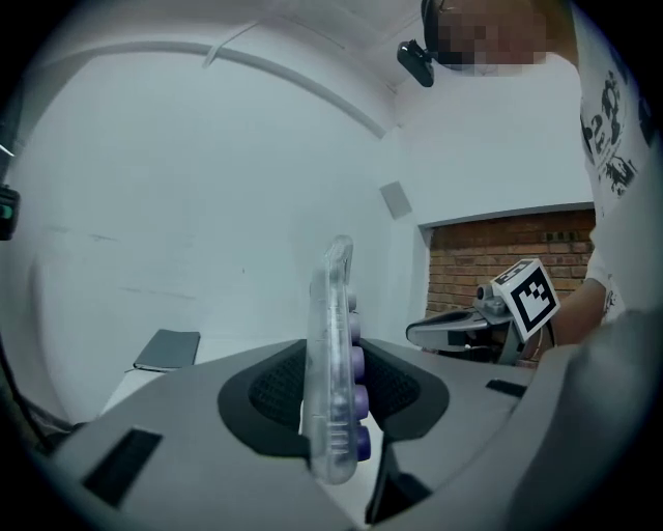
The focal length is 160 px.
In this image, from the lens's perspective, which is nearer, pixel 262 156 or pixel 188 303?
pixel 188 303

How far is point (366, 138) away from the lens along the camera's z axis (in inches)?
37.57

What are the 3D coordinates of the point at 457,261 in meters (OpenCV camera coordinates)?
(0.833, -0.021, 0.884)

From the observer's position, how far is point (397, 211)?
1035mm

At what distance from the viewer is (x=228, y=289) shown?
51.3 cm

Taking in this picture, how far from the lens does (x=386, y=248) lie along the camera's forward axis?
1.020m

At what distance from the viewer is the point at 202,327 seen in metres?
0.453

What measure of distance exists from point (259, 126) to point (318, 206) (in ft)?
1.633

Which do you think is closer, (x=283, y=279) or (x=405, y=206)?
(x=283, y=279)

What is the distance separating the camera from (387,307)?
1.016m

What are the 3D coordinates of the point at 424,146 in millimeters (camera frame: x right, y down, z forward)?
(713, -920, 942)

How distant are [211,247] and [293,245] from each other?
322 mm

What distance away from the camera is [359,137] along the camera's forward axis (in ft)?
3.007

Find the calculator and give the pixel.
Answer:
(337,363)

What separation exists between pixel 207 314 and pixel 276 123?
0.909m

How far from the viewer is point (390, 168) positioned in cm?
94.0

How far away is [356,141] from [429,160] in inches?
21.60

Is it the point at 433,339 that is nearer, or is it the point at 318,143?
the point at 433,339
